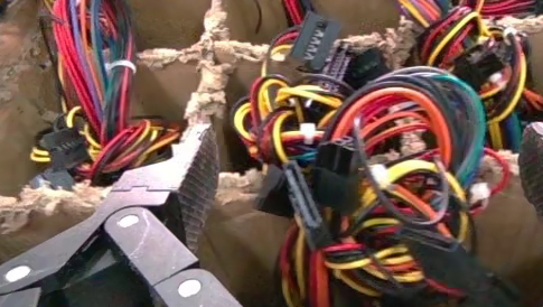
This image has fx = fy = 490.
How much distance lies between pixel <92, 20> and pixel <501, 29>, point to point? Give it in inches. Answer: Roughly 7.5 in in a straight line.
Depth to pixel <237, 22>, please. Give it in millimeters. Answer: Depth: 286 mm.
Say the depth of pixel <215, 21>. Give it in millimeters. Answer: Roughly 253 mm.
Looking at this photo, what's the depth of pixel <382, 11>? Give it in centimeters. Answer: Roughly 29.2 cm from the viewpoint.
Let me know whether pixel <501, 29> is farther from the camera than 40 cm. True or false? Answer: False
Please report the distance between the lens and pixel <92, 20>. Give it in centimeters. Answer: The depth is 23.9 cm.
